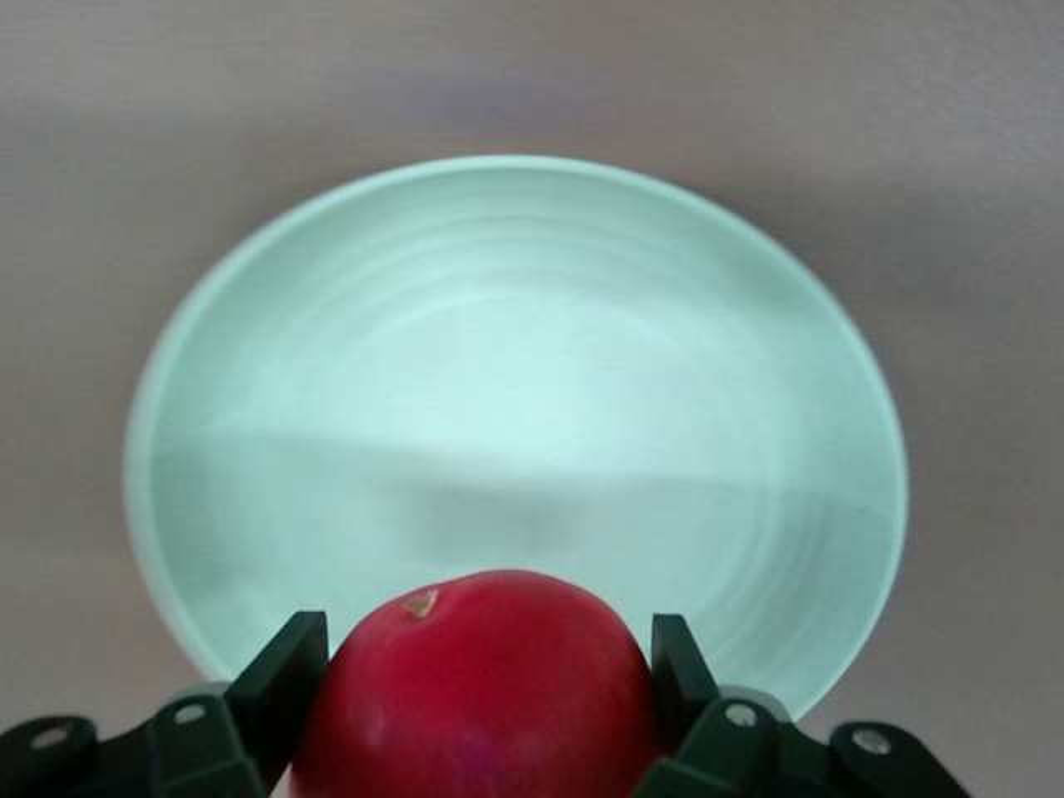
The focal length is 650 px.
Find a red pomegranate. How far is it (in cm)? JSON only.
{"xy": [492, 682], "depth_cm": 11.5}
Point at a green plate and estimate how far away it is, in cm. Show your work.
Location: (492, 361)
Opposite edges: (136, 401), (902, 451)
Size in the image = sqrt((902 - 136)^2 + (451 - 401)^2) = 768 px
Actual size: about 22.7 cm
Distance from the camera = focal length * actual size / size in the image = 650 * 22.7 / 768 = 19.2 cm
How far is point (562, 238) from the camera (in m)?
0.180
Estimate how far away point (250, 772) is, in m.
0.090
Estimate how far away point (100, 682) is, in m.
0.259
